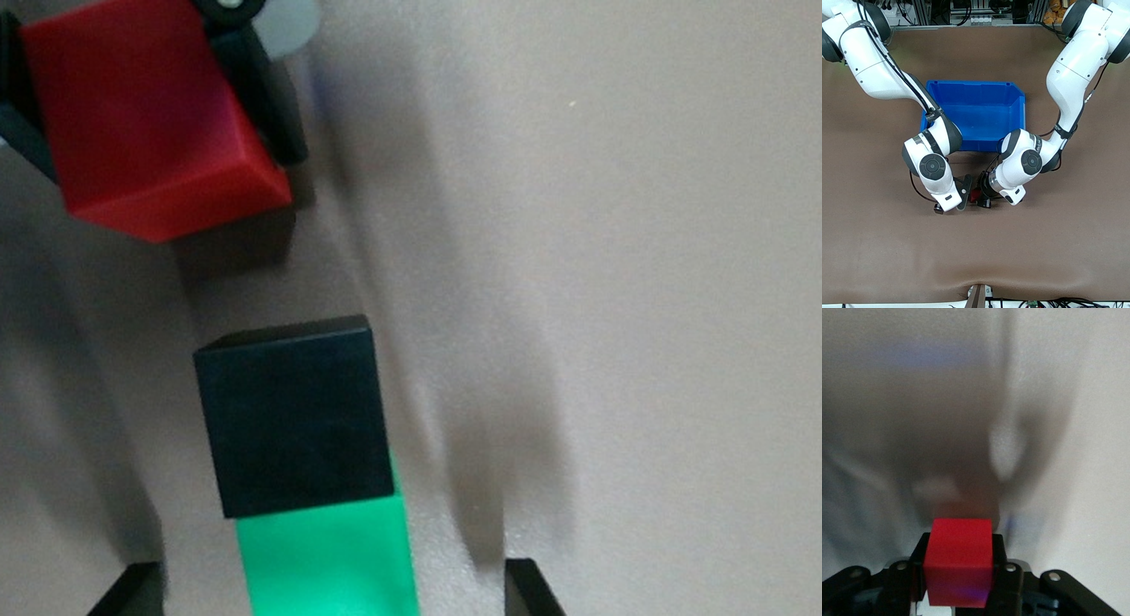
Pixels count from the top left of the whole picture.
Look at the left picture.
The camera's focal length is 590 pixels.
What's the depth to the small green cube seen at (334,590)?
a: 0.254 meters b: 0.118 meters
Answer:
b
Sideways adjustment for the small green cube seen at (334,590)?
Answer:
right by 0.003 meters
